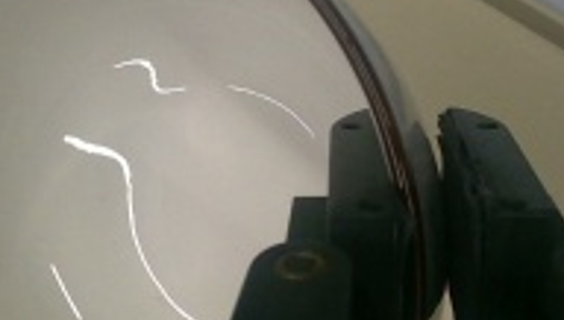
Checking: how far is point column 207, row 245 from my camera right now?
16.9 cm.
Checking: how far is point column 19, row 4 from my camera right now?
14.2 cm.
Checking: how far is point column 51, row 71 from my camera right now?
16.0 cm.
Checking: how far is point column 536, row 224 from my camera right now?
7.1 cm.
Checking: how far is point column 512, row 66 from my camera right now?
24.1 cm.
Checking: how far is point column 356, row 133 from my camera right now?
9.4 cm.
